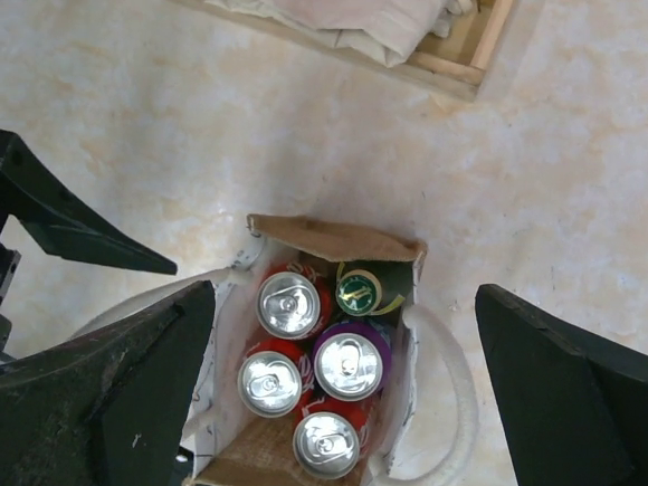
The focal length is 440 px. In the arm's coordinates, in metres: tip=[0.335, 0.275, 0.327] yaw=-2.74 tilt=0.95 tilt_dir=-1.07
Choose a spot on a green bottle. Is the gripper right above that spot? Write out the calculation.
Green bottle: pixel (373, 287)
Spot straight below the gripper: (384, 272)
Offset right in the picture ≈ -0.008 m
Offset up in the picture ≈ -0.012 m
Picture right, in the arm's axes = (cos(yaw), sin(yaw)) = (cos(-2.74), sin(-2.74)) = (-0.920, -0.391)
Picture up, in the arm's axes = (-sin(yaw), cos(yaw)) = (0.391, -0.920)
Move = offset right × picture right + offset up × picture up = -0.008 × (-0.920, -0.391) + (-0.012) × (0.391, -0.920) = (0.003, 0.014) m
New position = tip + move = (0.335, 0.275) + (0.003, 0.014) = (0.338, 0.289) m
Distance to move = √(0.003² + 0.014²) = 0.014 m
Lined up (within 0.02 m)? 0.014 < 0.02, so yes
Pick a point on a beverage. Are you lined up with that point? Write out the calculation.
Beverage: pixel (276, 377)
Spot straight below the gripper: (384, 272)
Offset right in the picture ≈ -0.087 m
Offset up in the picture ≈ -0.085 m
Picture right, in the arm's axes = (cos(yaw), sin(yaw)) = (cos(-2.74), sin(-2.74)) = (-0.920, -0.391)
Picture up, in the arm's axes = (-sin(yaw), cos(yaw)) = (0.391, -0.920)
Move = offset right × picture right + offset up × picture up = -0.087 × (-0.920, -0.391) + (-0.085) × (0.391, -0.920) = (0.047, 0.112) m
New position = tip + move = (0.335, 0.275) + (0.047, 0.112) = (0.382, 0.387) m
Distance to move = √(0.047² + 0.112²) = 0.121 m
Lined up (within 0.02 m)? 0.121 ≥ 0.02, so no
